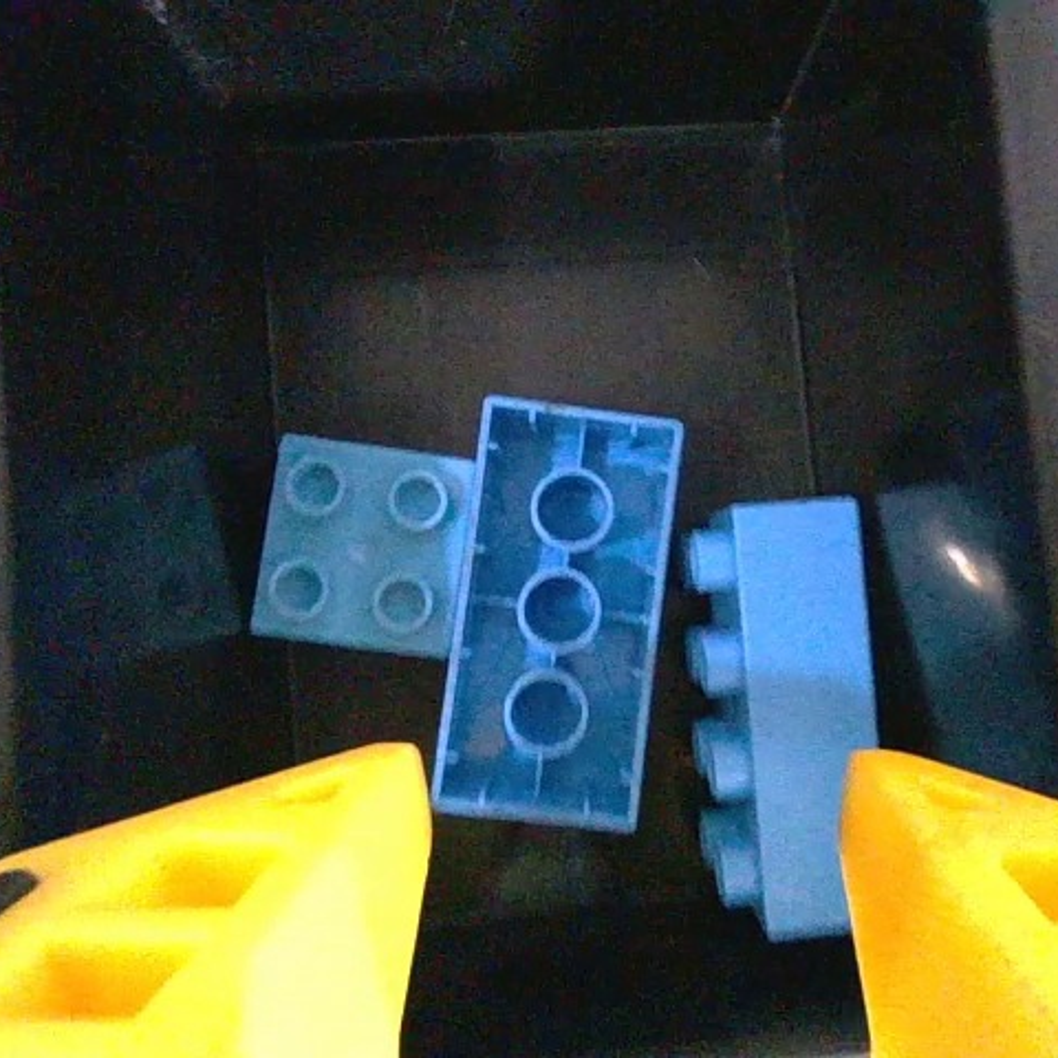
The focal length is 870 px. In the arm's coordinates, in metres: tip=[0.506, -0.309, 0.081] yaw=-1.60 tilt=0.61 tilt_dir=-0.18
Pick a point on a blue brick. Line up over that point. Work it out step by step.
Blue brick: pixel (369, 523)
Where the gripper would land: (610, 736)
Gap right in the image: about -0.039 m
Gap up in the image: about 0.033 m
Image right, in the arm's axes = (cos(yaw), sin(yaw)) = (cos(-1.60), sin(-1.60)) = (-0.029, -1.000)
Image up, in the arm's axes = (-sin(yaw), cos(yaw)) = (1.000, -0.029)
Move = gap right * image right + gap up * image up = -0.039 * (-0.029, -1.000) + 0.033 * (1.000, -0.029) = (0.034, 0.038) m
Goal = tip + move = (0.506, -0.309) + (0.034, 0.038) = (0.540, -0.271) m
Length of the move = sqrt(0.034^2 + 0.038^2) = 0.051 m
Lined up before the move (within 0.02 m)? 0.051 >= 0.02, so no
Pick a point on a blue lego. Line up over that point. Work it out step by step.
Blue lego: pixel (574, 483)
Where the gripper would land: (610, 736)
Gap right in the image: about -0.007 m
Gap up in the image: about 0.040 m
Image right, in the arm's axes = (cos(yaw), sin(yaw)) = (cos(-1.60), sin(-1.60)) = (-0.029, -1.000)
Image up, in the arm's axes = (-sin(yaw), cos(yaw)) = (1.000, -0.029)
Move = gap right * image right + gap up * image up = -0.007 * (-0.029, -1.000) + 0.040 * (1.000, -0.029) = (0.040, 0.006) m
Goal = tip + move = (0.506, -0.309) + (0.040, 0.006) = (0.546, -0.303) m
Length of the move = sqrt(0.040^2 + 0.006^2) = 0.040 m
Lined up before the move (within 0.02 m)? 0.040 >= 0.02, so no
